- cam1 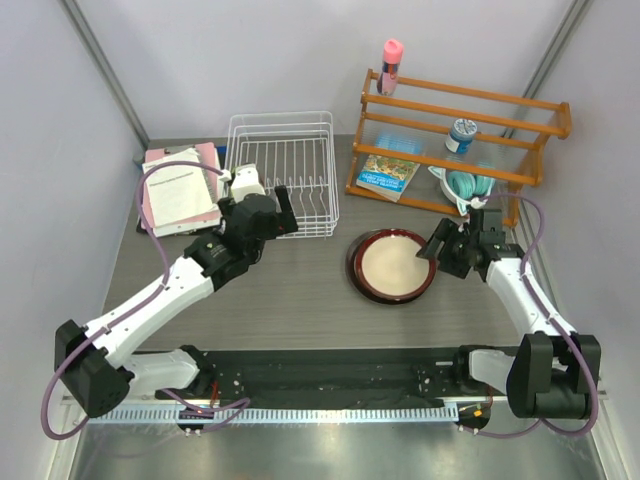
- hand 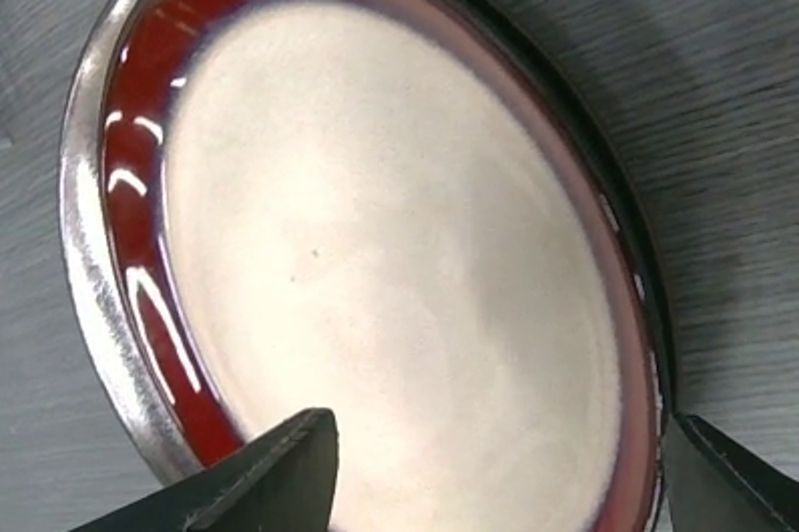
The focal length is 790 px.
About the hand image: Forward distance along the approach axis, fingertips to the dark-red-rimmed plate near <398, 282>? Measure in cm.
6.7 cm.
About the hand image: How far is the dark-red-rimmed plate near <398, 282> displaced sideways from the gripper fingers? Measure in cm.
2.8 cm to the left.
